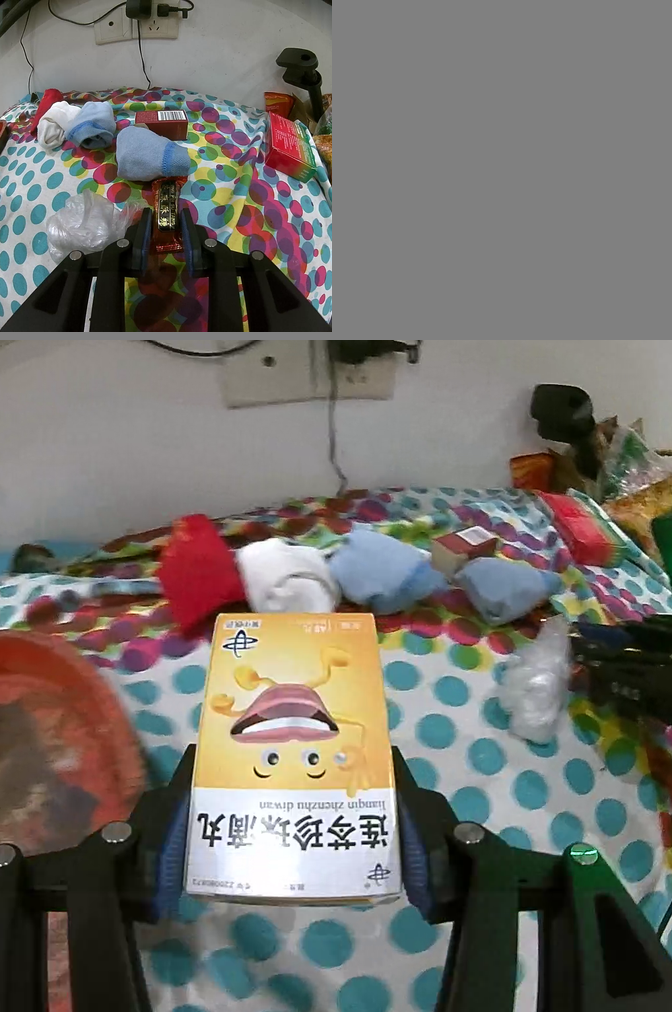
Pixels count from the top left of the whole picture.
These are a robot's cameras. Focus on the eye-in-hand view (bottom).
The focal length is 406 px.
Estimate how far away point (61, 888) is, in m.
0.060
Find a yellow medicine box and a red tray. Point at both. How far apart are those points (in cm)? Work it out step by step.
Yellow medicine box: pixel (292, 757), depth ≈ 9.8 cm
Red tray: pixel (36, 738), depth ≈ 22.3 cm
Offset in the image plane ≈ 17.2 cm
Depth offset = 22.3 − 9.8 = 12.5 cm
Total distance = √(offset in the image plane² + depth offset²) = √(17.2² + 12.5²) = 21.3 cm
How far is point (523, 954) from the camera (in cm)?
12.6
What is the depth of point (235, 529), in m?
0.354
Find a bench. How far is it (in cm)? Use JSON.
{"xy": [464, 738], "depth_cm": 21.7}
